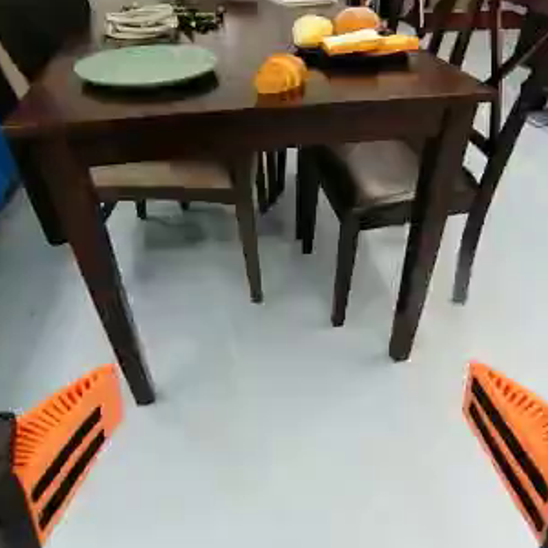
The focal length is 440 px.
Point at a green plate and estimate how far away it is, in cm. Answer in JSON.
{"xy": [139, 64], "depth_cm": 80.9}
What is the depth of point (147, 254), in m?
1.521
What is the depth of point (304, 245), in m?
1.538
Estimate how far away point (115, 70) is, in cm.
77.5
